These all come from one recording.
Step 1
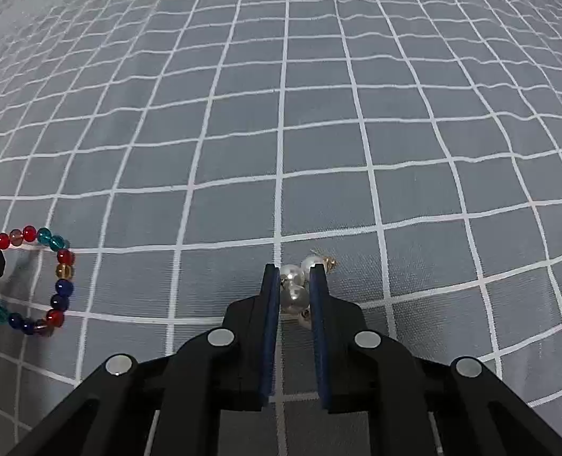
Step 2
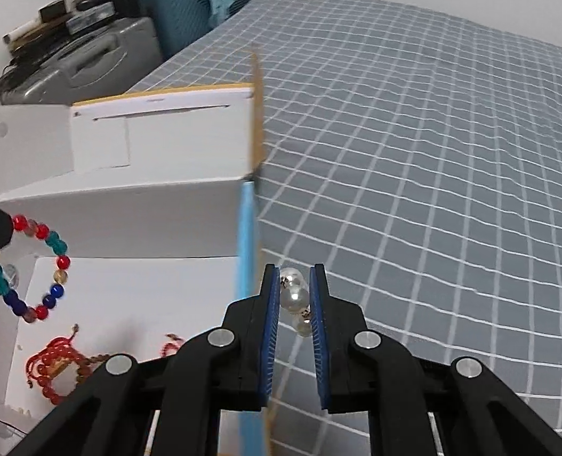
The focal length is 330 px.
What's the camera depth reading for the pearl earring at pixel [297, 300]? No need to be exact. 12 centimetres
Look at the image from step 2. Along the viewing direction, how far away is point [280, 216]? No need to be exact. 40 centimetres
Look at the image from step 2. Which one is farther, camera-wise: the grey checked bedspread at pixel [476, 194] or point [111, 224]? The grey checked bedspread at pixel [476, 194]
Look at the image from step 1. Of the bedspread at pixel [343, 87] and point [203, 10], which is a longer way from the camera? Point [203, 10]
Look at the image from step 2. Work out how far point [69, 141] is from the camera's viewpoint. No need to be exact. 47 centimetres
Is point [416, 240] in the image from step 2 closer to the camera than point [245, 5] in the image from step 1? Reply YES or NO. NO
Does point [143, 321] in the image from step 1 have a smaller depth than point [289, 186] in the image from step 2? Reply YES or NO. YES
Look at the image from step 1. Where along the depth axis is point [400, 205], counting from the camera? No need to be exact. 16 centimetres
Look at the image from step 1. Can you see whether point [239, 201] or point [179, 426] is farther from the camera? Point [239, 201]
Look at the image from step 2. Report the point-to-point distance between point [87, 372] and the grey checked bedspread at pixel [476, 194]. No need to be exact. 54 centimetres
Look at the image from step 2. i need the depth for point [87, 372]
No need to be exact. 28 centimetres
